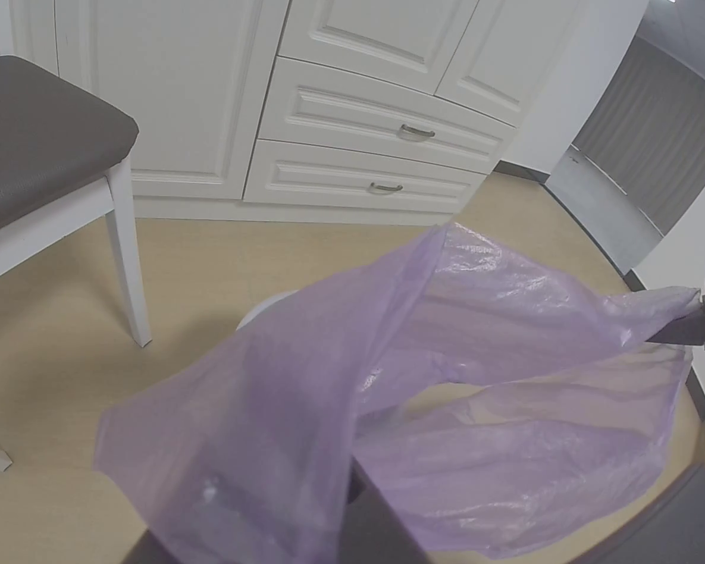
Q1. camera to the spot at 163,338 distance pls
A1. Around 0.514 m.

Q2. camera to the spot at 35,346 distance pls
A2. Around 0.371 m.

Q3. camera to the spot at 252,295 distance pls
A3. Around 0.664 m.

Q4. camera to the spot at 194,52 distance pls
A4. Around 0.388 m.

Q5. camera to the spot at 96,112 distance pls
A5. Around 0.188 m.

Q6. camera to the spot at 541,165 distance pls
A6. Around 2.108 m.

